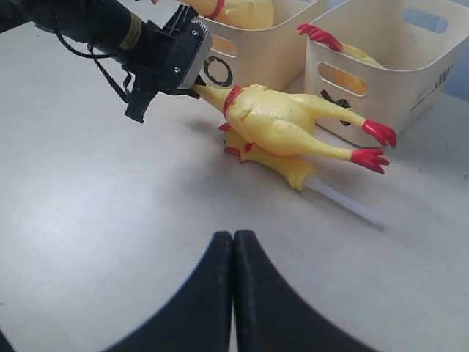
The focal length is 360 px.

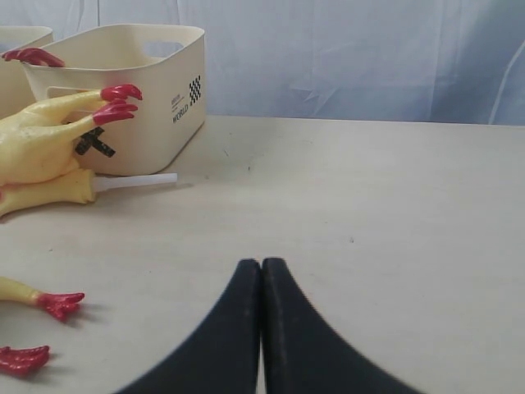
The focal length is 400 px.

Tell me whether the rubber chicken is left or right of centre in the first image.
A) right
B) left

A

